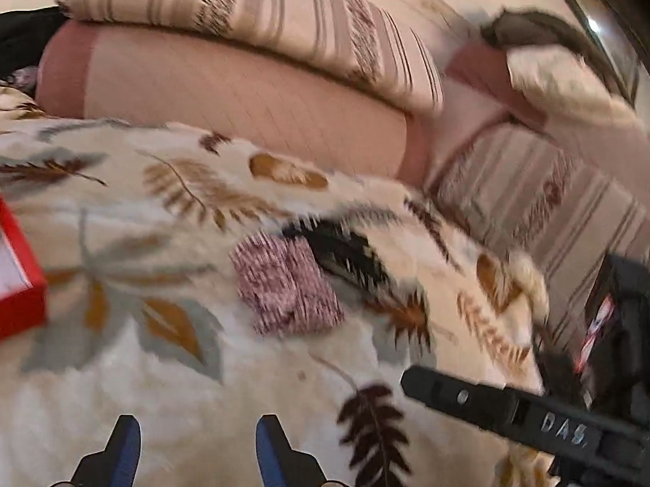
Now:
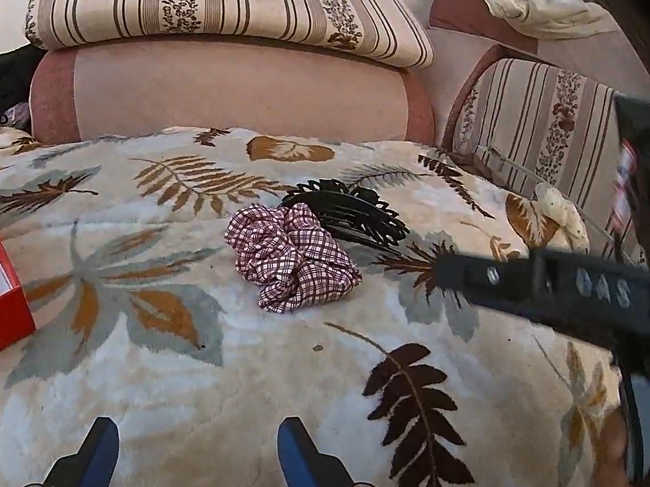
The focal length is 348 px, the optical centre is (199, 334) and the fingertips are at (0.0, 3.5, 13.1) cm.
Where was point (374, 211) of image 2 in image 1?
[363, 256]
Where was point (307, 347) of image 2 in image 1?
[293, 375]
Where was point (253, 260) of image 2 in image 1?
[255, 286]
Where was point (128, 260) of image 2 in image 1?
[135, 263]
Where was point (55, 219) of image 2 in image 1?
[63, 204]
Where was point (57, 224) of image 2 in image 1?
[65, 210]
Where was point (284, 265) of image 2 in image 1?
[282, 296]
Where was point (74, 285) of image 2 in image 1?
[83, 280]
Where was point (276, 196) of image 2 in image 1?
[275, 221]
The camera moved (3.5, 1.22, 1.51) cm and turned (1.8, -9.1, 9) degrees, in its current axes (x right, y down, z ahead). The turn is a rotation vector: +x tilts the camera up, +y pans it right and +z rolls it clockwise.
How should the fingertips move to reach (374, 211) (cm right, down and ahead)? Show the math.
Same point in image 1: (363, 256)
Lens distortion: too large to triangulate
Depth ~ 24.0 cm
Right of the camera ~ 13.9 cm
Down from the camera ~ -9.9 cm
From the fingertips = (right, down, depth) - fingertips = (13.9, -9.9, 24.0) - (0.0, 3.5, 13.1) = (13.9, -13.4, 10.9) cm
Would closing now pinch that exact spot? no
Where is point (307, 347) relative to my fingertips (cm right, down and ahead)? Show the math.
Same point in image 1: (293, 375)
Lens distortion: small
With the camera's turn undone = (293, 375) rotated by (-1.8, 9.1, -9) degrees = (362, 368)
Shift in x = 362 - 307 = 55 px
Pixels from centre = 362 - 199 = 163 px
Depth = (focal length * move right - pixels from centre * move ahead) / shift = (348 * 3.5 - 163 * 1.51) / 55 = (1218 - 246.13) / 55 = 971.87 / 55 = 17.7 cm
Right of the camera ~ 5.7 cm
Down from the camera ~ 0.7 cm
From the fingertips = (right, down, depth) - fingertips = (5.7, 0.7, 17.7) - (0.0, 3.5, 13.1) = (5.7, -2.8, 4.6) cm
Would closing now pinch that exact spot? no
